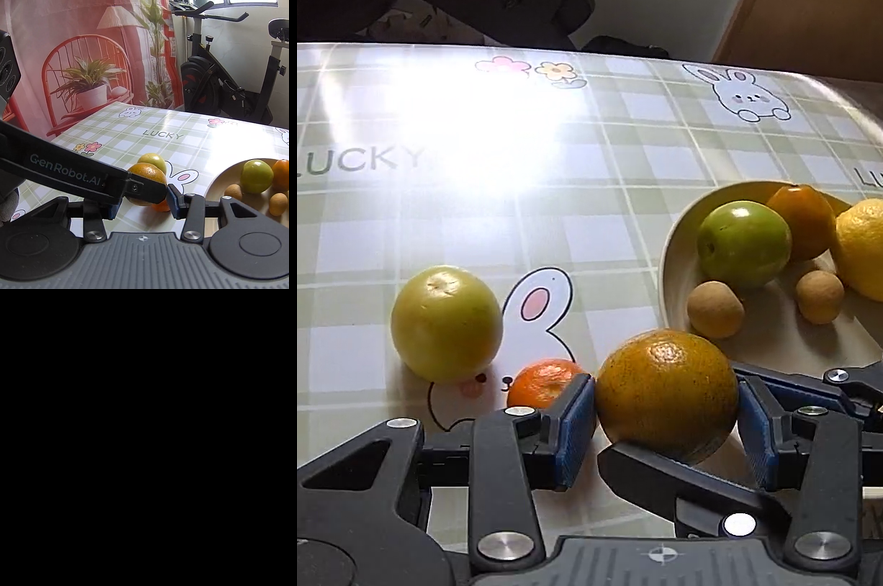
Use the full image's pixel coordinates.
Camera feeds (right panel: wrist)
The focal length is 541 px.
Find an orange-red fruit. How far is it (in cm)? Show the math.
Position in the image: (803, 221)
Edges: (792, 186), (821, 254)
Size in pixels = sqrt((821 - 792)^2 + (254 - 186)^2) = 74 px
Physical size: about 4.1 cm
Distance = focal length * physical size / size in pixels = 541 * 4.1 / 74 = 30.0 cm
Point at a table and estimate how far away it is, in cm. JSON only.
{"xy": [314, 242], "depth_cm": 22.2}
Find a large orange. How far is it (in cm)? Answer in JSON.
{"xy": [667, 396], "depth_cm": 13.0}
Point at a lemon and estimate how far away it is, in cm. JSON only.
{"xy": [881, 248], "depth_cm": 27.9}
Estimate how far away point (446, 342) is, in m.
0.183
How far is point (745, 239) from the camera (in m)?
0.258
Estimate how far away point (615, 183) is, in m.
0.314
